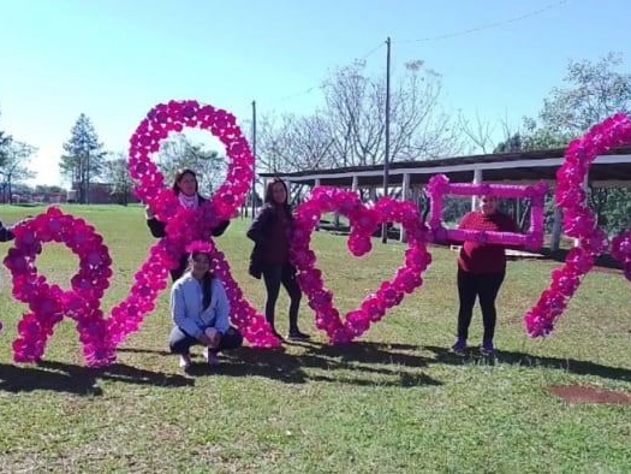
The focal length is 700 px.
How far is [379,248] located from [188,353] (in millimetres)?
15679

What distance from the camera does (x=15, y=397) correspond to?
16.9ft

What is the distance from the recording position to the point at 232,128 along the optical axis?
7.26 metres

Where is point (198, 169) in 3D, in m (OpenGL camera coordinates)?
(-10.49, 6.11, -63.67)

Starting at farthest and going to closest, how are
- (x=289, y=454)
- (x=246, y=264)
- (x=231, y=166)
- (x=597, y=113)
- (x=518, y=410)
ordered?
(x=597, y=113), (x=246, y=264), (x=231, y=166), (x=518, y=410), (x=289, y=454)

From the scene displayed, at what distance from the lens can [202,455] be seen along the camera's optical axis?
411 cm

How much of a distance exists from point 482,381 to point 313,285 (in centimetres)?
215

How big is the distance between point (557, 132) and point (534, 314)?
2880 centimetres

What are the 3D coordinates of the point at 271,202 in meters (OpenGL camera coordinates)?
(-0.44, 0.34, -7.04)

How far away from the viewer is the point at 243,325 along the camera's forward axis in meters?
6.91

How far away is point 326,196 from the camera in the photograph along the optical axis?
725 centimetres

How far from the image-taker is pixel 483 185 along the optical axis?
6.78 metres

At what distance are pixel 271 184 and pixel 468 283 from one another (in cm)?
216

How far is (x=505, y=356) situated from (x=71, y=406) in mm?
3932

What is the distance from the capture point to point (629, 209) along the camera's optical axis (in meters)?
36.4

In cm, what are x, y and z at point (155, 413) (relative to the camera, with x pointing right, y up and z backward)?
(-109, -120, -484)

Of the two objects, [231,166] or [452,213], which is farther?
[452,213]

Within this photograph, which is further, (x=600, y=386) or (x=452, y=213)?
(x=452, y=213)

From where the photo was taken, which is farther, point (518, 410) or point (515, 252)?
point (515, 252)

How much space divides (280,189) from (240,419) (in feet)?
9.33

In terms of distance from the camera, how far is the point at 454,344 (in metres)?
6.91

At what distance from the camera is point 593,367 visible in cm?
641

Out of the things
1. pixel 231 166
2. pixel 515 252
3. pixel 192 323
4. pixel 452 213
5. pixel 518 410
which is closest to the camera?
pixel 518 410
